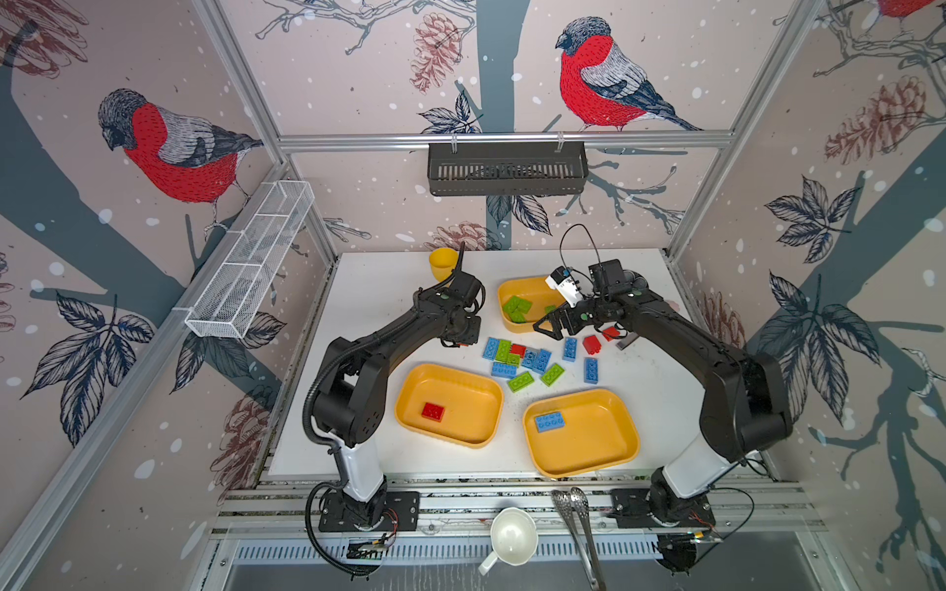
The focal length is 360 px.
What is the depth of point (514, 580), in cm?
67.2
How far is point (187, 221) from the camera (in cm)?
70.4
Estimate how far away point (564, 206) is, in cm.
117.0
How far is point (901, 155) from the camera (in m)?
0.57
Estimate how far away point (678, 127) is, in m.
0.96
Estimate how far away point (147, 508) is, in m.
0.59
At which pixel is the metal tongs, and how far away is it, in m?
(573, 504), 0.704 m
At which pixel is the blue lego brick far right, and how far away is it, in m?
(591, 364), 0.956 m
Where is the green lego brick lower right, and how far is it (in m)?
(554, 372), 0.950 m
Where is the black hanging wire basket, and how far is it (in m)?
(463, 169), 1.103 m
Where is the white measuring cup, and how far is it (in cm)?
(515, 536), 70.8 cm
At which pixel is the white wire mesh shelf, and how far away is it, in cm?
(224, 308), 71.2 cm
